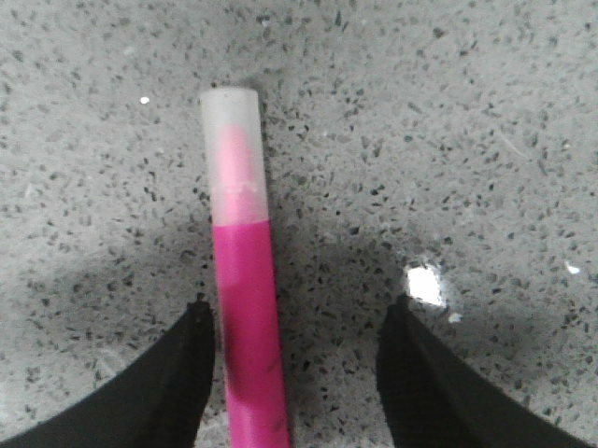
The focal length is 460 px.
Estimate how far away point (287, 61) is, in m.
0.132
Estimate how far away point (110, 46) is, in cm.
13.3
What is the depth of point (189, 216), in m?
0.134
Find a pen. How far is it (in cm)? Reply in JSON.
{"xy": [254, 383], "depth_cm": 11.9}
